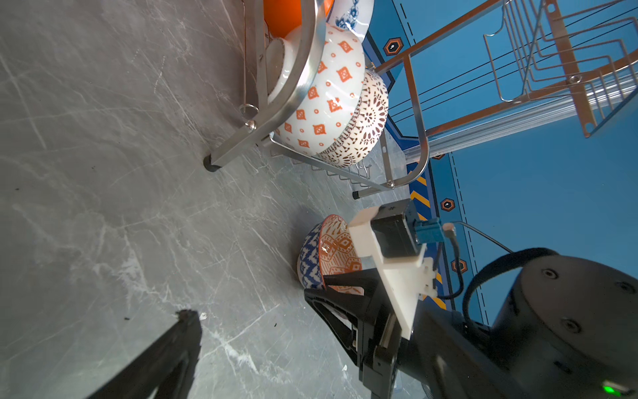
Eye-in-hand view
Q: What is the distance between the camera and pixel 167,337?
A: 2.9 inches
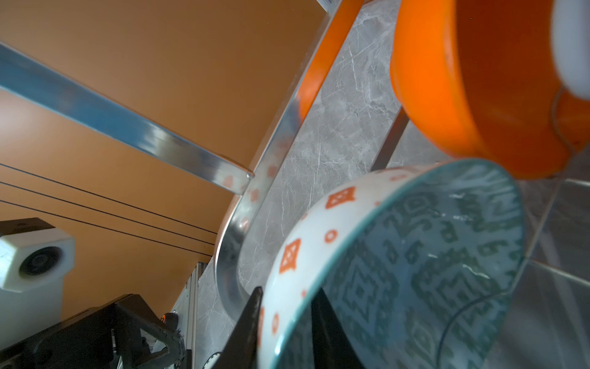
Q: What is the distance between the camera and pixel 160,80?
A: 16.7 inches
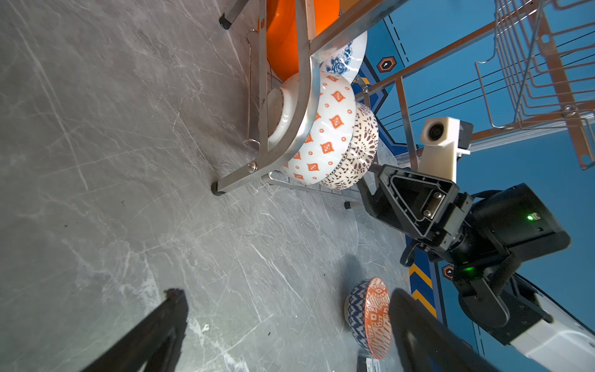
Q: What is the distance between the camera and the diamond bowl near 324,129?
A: 7.2 inches
